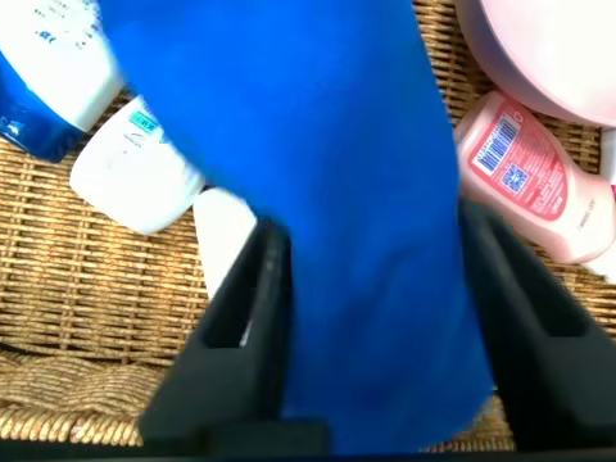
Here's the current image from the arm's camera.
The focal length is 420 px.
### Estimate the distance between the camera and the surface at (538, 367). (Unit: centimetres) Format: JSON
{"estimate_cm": 7.2}

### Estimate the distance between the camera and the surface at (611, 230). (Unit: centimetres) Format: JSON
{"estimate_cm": 19.5}

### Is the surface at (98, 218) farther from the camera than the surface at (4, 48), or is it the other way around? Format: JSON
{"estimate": "surface at (98, 218)"}

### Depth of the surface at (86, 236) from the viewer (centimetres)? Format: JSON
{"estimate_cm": 20.4}

